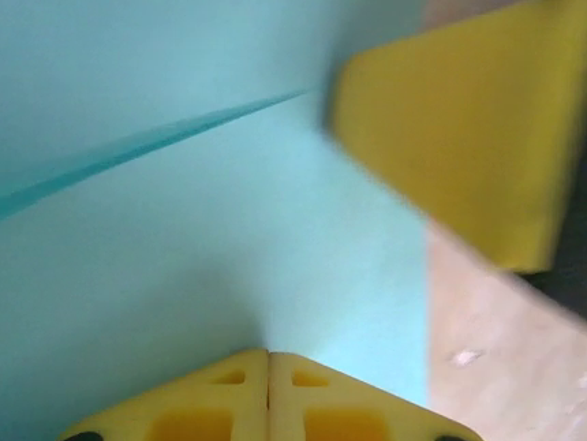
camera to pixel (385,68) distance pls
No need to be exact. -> I'd estimate 8 centimeters.
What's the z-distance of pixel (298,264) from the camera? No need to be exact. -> It's roughly 9 centimeters from the lens.
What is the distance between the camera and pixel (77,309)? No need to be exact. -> That's 7 centimeters.
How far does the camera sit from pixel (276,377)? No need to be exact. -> The camera is 8 centimeters from pixel (276,377).
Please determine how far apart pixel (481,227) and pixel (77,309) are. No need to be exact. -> Best guess: 5 centimeters.
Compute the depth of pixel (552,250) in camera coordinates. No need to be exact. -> Roughly 6 centimeters from the viewpoint.
